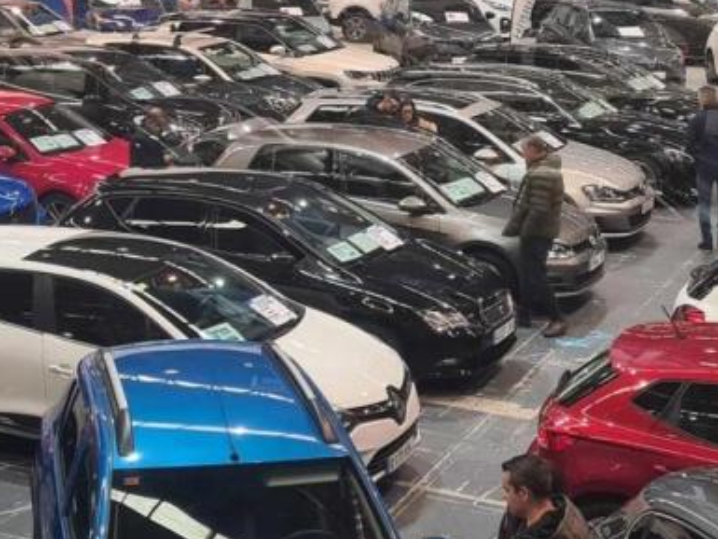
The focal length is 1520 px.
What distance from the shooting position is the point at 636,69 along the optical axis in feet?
66.2

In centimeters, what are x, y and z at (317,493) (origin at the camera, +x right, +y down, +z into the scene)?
(-16, 85, 585)

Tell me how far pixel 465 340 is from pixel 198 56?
964cm

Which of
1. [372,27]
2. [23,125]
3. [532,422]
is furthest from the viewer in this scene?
[372,27]

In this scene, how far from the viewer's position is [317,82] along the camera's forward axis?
19.8 meters

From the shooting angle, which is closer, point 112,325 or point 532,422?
point 112,325

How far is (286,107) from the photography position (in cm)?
1754

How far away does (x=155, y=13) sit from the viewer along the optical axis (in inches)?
1088

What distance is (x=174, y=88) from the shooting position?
17.7 metres

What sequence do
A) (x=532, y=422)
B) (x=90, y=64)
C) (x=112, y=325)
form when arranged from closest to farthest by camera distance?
(x=112, y=325) < (x=532, y=422) < (x=90, y=64)

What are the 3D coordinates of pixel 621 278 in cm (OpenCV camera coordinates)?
(229, 7, 1353)

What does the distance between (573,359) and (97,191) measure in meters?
3.69

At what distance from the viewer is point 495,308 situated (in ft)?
34.4

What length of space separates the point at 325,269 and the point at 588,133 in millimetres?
7108

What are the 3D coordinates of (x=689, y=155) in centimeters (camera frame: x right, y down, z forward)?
(348, -121, 1634)

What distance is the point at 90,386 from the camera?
21.4 feet

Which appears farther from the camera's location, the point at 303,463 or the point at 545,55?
the point at 545,55

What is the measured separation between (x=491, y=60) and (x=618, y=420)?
12931mm

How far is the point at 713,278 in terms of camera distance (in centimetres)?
959

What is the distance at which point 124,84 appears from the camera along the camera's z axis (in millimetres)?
17246

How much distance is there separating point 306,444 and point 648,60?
673 inches

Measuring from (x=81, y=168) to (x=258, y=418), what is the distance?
817 centimetres

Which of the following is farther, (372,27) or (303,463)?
(372,27)
